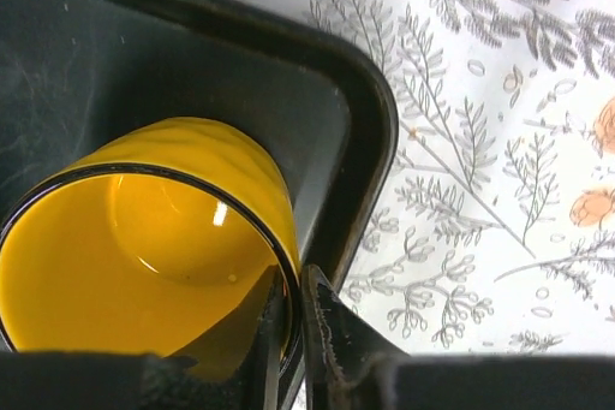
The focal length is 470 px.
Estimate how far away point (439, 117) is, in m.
0.200
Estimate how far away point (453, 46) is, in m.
0.189
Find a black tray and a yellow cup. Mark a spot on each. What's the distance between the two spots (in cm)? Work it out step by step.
Black tray: at (81, 47), depth ~ 18.5 cm
Yellow cup: at (163, 233), depth ~ 19.0 cm
Difference across the image ~ 8.1 cm
Depth difference = 19.0 - 18.5 = 0.5 cm
Distance = sqrt(difference across the image**2 + depth difference**2) = sqrt(8.1**2 + 0.5**2) = 8.1 cm
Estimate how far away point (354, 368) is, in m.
0.071
